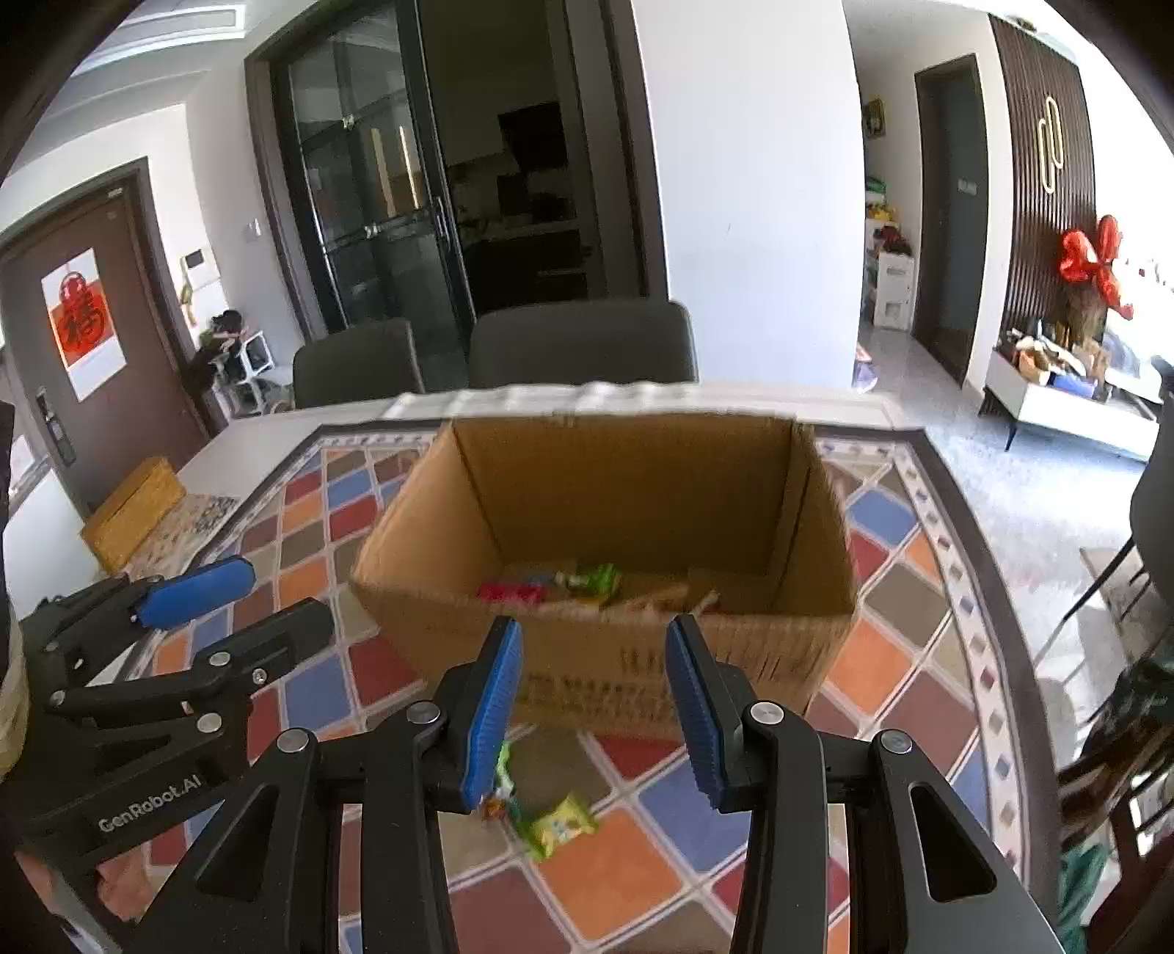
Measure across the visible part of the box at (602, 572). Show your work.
Physical size ≈ 18.9 cm
Edges: (600, 415), (606, 731)
Size in pixels = √((606 − 600)² + (731 − 415)²) = 316 px
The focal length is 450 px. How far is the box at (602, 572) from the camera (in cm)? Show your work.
Depth = focal length × physical size ÷ size in pixels = 450 × 18.9 ÷ 316 = 26.9 cm
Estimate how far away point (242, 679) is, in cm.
9.2
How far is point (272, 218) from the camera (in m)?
1.228
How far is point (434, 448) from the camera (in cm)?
27.5
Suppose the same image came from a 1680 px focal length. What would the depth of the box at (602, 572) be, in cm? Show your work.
Depth = focal length × physical size ÷ size in pixels = 1680 × 18.9 ÷ 316 = 100.5 cm
